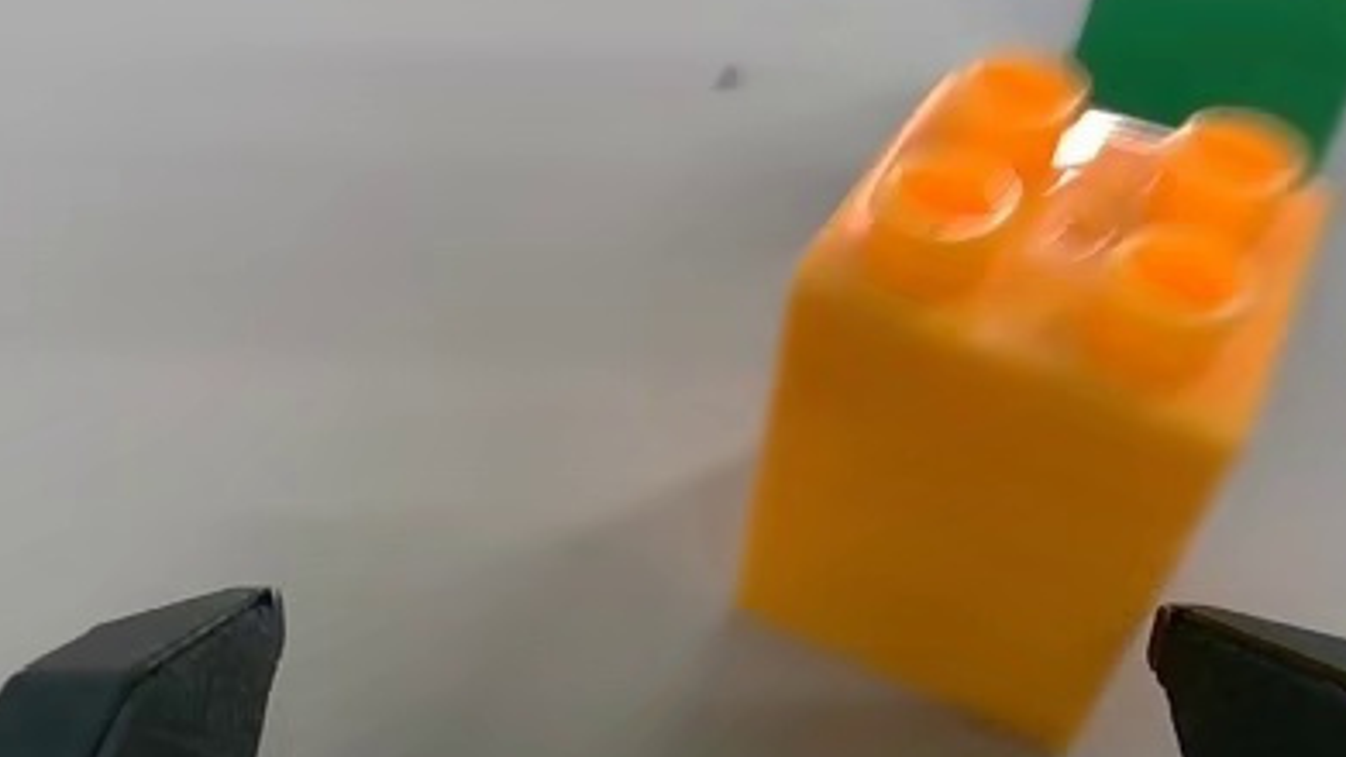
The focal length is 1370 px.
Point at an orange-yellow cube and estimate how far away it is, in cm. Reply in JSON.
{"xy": [1044, 311], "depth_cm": 9.4}
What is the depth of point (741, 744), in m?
0.113
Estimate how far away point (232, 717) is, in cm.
9.0
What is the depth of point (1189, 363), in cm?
8.7
